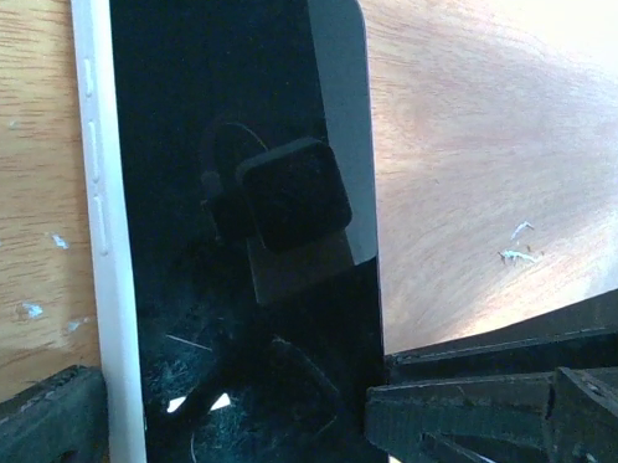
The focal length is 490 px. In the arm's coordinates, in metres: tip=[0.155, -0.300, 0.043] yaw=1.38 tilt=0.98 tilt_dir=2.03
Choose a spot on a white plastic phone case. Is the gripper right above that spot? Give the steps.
White plastic phone case: at (93, 180)
Going straight down, the gripper lands at: (248, 378)
Offset right in the picture ~ -0.033 m
Offset up in the picture ~ 0.041 m
Picture right, in the arm's axes = (cos(yaw), sin(yaw)) = (cos(1.38), sin(1.38)) = (0.190, 0.982)
Picture up, in the arm's axes = (-sin(yaw), cos(yaw)) = (-0.982, 0.190)
Move = offset right * picture right + offset up * picture up = -0.033 * (0.190, 0.982) + 0.041 * (-0.982, 0.190) = (-0.047, -0.025) m
Goal = tip + move = (0.155, -0.300) + (-0.047, -0.025) = (0.108, -0.325) m
Length of the move = sqrt((-0.047)**2 + (-0.025)**2) = 0.053 m
Lined up (within 0.02 m)? 0.053 >= 0.02, so no
